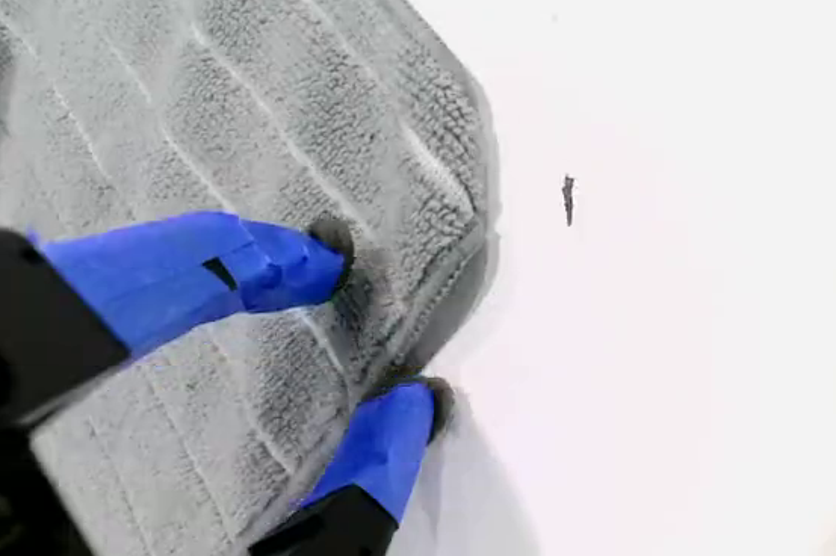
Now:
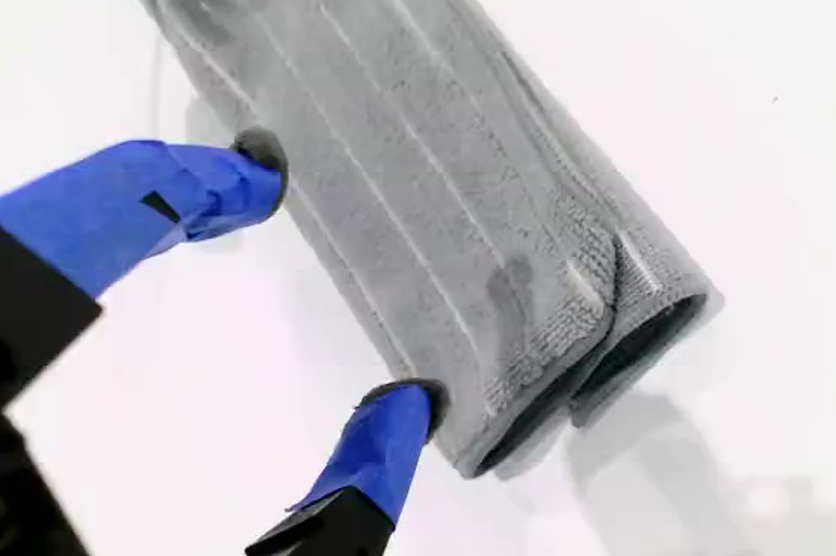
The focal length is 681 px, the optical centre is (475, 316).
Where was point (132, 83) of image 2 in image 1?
out of view
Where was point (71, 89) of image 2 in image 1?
out of view
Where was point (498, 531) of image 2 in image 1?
out of view
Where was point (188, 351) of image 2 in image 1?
out of view
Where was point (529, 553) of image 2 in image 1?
out of view
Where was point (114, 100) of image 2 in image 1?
out of view
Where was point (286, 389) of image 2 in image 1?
out of view
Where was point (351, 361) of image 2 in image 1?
out of view
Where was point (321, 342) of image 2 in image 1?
out of view
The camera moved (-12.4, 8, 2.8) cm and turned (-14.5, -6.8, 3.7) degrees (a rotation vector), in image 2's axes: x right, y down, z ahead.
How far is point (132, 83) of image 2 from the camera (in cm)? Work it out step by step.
In image 1: out of view, so can't triangulate
Estimated depth ≈ 36.9 cm
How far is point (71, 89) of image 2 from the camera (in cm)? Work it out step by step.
In image 1: out of view, so can't triangulate
Estimated depth ≈ 39.9 cm
